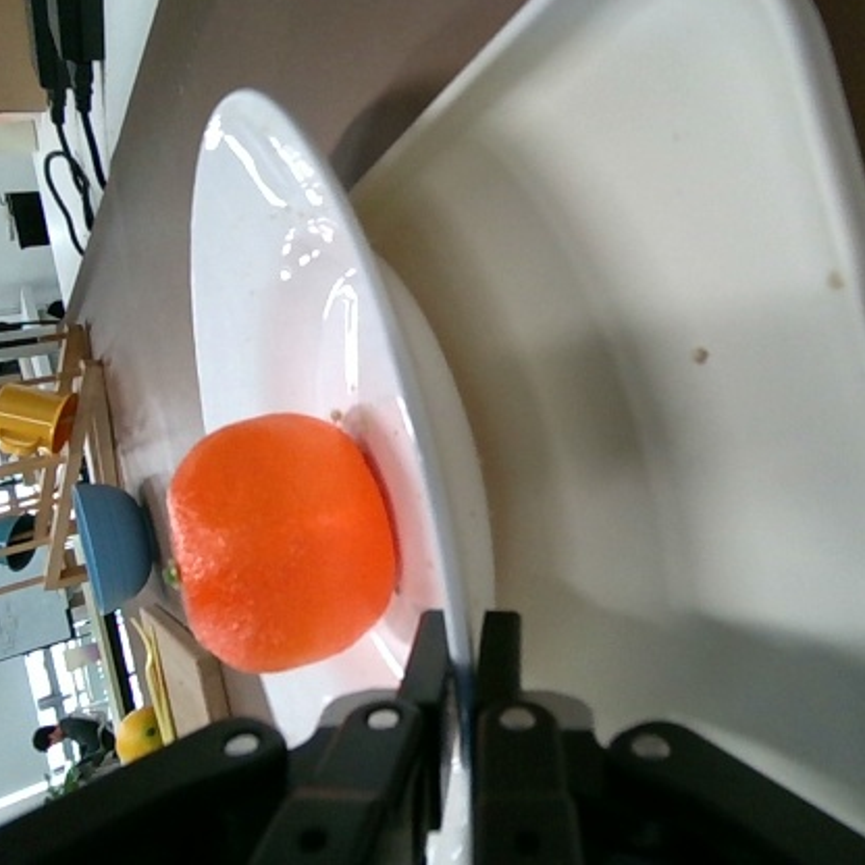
### If the orange at pixel (281,537) stays put, which way does the blue bowl at pixel (111,520) go to reach it, right or left? Answer in JSON.
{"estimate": "right"}

### Seen from the wrist camera, is moving the blue bowl at pixel (111,520) toward the plate at pixel (624,219) a move to the right or to the left? Answer in JSON.
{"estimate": "right"}

### Is the orange at pixel (281,537) too wide for the fingers, given they open to 1.1in? Answer in JSON.
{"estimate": true}

### would the blue bowl at pixel (111,520) travel farther from the camera or closer to it on its way to the plate at pixel (624,219)? Answer in JSON.
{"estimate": "closer"}

### Which way does the orange at pixel (281,537) need to move relative to the camera to reach the blue bowl at pixel (111,520), farther or closer? Answer in JSON.
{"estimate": "farther"}

### Which way in the image, up or down, should the robot move the plate at pixel (624,219) to put it at the orange at pixel (281,537)? Answer in JSON.
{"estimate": "down"}

### To bring the blue bowl at pixel (111,520) over to the plate at pixel (624,219), does the robot need to move it down or up in the image? Answer in JSON.
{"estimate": "up"}

